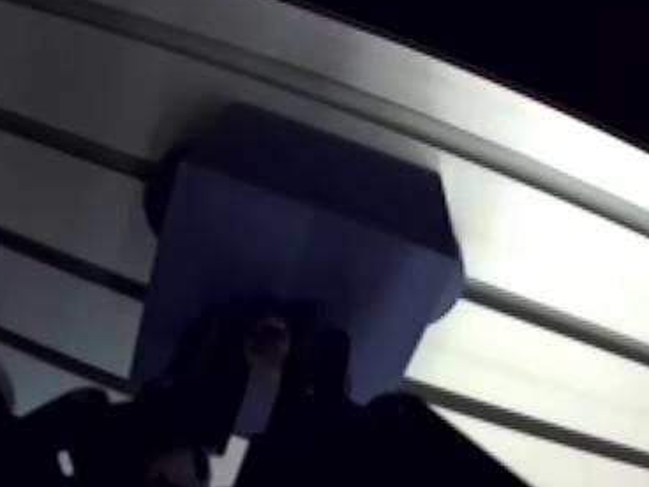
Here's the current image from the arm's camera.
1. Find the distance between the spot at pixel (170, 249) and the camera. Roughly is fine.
about 0.17 m
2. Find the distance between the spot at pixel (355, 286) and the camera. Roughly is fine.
about 0.17 m
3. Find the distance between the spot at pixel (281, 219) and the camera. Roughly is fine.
about 0.17 m
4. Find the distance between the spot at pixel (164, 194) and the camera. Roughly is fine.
about 0.24 m
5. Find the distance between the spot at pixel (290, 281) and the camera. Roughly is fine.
about 0.17 m
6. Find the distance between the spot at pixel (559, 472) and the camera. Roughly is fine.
about 0.28 m
